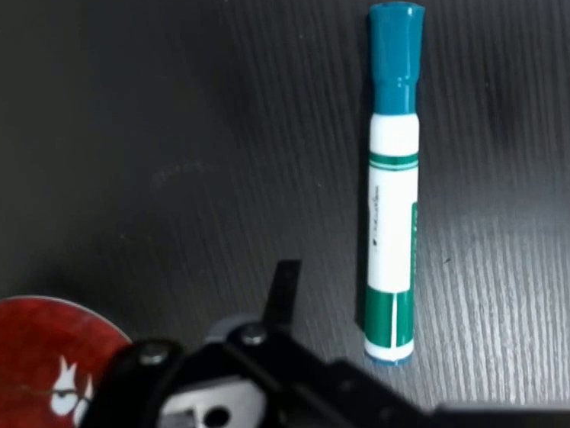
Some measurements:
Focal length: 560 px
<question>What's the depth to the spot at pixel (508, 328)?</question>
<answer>226 millimeters</answer>
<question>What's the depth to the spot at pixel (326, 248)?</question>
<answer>222 millimeters</answer>
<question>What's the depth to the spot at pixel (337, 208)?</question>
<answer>215 millimeters</answer>
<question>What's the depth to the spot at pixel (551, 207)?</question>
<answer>206 millimeters</answer>
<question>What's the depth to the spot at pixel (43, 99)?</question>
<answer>213 millimeters</answer>
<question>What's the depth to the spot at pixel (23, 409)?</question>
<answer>180 millimeters</answer>
